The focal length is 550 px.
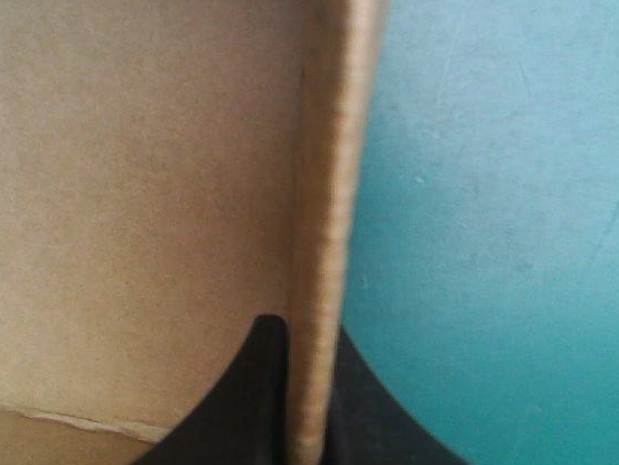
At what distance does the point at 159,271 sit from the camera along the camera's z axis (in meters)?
0.19

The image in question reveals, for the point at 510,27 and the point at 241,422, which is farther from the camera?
the point at 510,27

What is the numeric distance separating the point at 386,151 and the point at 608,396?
125 millimetres

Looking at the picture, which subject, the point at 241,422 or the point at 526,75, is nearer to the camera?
the point at 241,422

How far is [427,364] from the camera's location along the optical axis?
0.22m

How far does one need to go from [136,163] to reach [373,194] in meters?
0.08

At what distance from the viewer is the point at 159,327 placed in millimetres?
201

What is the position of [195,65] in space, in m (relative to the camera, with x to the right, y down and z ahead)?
(-0.035, -0.052, 0.169)

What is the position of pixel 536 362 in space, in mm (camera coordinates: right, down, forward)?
(85, 48, 213)

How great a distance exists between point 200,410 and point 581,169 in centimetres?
16.6

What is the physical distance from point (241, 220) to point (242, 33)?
0.06 m

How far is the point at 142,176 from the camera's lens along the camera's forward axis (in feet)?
0.60

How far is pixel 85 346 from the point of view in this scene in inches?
8.08

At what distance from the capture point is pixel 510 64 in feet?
0.62

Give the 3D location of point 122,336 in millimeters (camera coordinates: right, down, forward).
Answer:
(-69, 38, 203)

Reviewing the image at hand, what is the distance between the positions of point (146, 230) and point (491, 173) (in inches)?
4.82

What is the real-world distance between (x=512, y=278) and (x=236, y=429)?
6.06 inches

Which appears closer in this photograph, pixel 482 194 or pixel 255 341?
pixel 255 341

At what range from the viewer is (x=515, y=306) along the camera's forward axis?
0.21 m

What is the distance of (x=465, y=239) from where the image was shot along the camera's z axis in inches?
7.99

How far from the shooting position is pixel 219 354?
0.20 m
